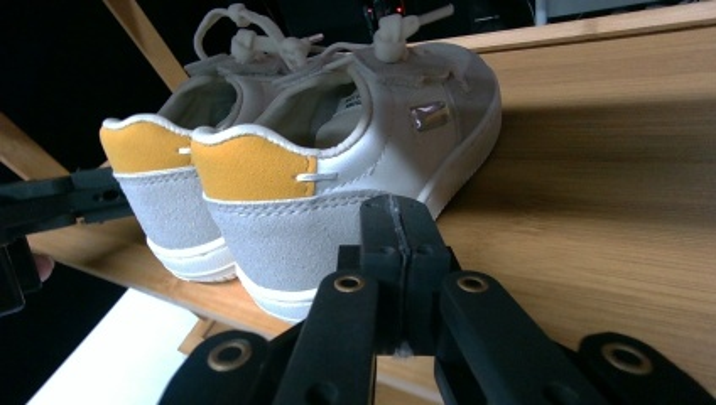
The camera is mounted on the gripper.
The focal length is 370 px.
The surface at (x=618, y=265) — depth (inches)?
4.4 in
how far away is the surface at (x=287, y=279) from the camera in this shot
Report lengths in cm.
11.0 cm
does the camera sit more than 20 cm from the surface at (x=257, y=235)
no
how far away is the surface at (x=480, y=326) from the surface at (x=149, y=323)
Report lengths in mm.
468 mm
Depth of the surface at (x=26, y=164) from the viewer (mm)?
250 mm
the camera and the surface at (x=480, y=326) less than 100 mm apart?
yes
